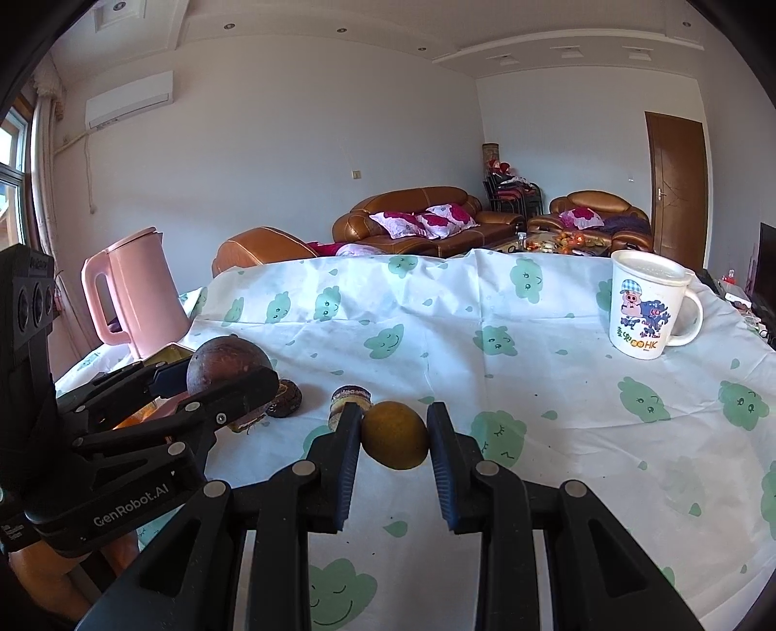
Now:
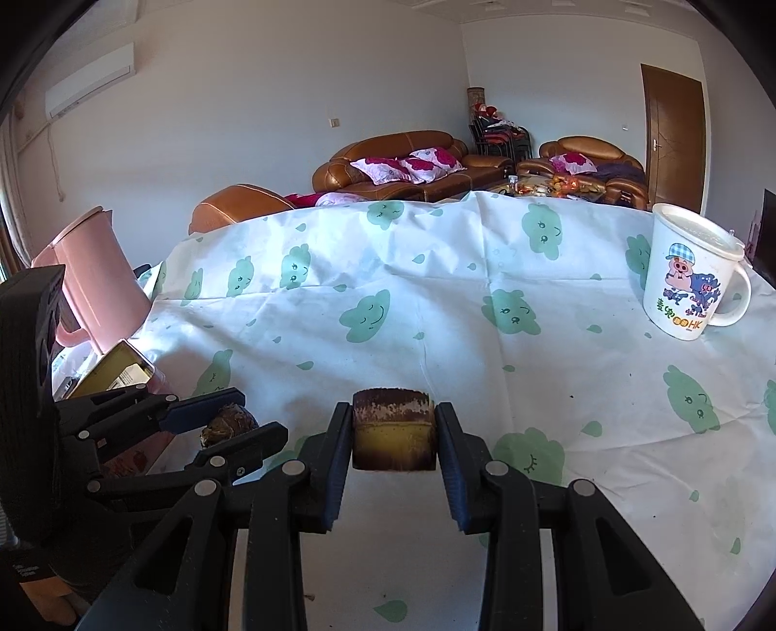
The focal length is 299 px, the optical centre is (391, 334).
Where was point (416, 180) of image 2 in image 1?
[431, 235]
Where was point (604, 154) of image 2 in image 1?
[611, 207]
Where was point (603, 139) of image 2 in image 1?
[610, 192]
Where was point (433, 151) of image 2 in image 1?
[448, 207]
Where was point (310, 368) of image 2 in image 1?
[341, 374]
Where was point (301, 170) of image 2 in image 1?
[322, 219]
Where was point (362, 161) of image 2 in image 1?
[380, 215]
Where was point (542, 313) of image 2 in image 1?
[520, 342]
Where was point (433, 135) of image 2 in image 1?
[449, 191]
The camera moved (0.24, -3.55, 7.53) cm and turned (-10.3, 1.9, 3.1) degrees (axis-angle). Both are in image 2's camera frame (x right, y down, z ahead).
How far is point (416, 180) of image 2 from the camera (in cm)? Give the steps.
Same point in image 1: (431, 235)
Lens distortion: too large to triangulate
Depth by eye ≈ 228.5 cm
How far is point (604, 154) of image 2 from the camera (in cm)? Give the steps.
Same point in image 1: (611, 207)
Lens distortion: too large to triangulate
Depth by eye ≈ 228.5 cm
